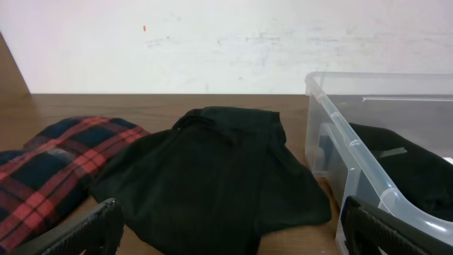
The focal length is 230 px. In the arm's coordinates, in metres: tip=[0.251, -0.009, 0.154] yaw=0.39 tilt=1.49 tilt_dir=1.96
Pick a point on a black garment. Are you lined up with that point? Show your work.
Black garment: pixel (213, 170)
Spot straight below the gripper: below the image
Error right in the image ~ -0.015 m
Error up in the image ~ 0.160 m
Image right, in the arm's axes = (cos(yaw), sin(yaw)) = (cos(0.39), sin(0.39)) = (0.925, 0.380)
Image up, in the arm's axes = (-sin(yaw), cos(yaw)) = (-0.380, 0.925)
Move = error right * image right + error up * image up = -0.015 * (0.925, 0.380) + 0.160 * (-0.380, 0.925) = (-0.075, 0.142) m
Target = tip + move = (0.251, -0.009) + (-0.075, 0.142) = (0.176, 0.133) m
Distance to move = sqrt((-0.075)**2 + 0.142**2) = 0.161 m
Lined up (within 0.02 m)? 0.161 >= 0.02, so no
